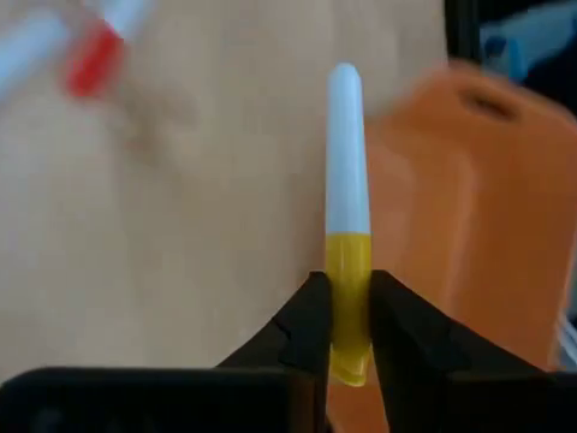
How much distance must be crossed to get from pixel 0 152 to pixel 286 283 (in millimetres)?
163

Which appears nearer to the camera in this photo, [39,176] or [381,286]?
[381,286]

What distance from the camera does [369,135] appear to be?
0.261 meters

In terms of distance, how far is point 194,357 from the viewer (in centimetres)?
22.4

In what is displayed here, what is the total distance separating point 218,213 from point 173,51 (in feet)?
0.295

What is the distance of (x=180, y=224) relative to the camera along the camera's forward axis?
0.216 meters

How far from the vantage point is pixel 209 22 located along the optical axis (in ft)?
0.703

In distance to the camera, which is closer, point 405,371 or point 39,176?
point 405,371

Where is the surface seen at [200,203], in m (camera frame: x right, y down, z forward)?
(-0.049, -0.007, 0.220)

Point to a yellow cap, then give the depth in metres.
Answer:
(349,277), 0.093 metres

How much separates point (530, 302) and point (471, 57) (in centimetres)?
18.5

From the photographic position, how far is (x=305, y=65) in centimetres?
24.0

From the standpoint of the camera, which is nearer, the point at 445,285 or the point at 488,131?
the point at 488,131

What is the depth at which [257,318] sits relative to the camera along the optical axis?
23.9cm

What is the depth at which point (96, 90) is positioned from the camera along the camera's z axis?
0.195 meters

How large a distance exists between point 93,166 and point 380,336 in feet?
0.564

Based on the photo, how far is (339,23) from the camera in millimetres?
248

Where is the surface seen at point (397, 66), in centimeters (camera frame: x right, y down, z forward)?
(7.6, -10.4, 26.9)
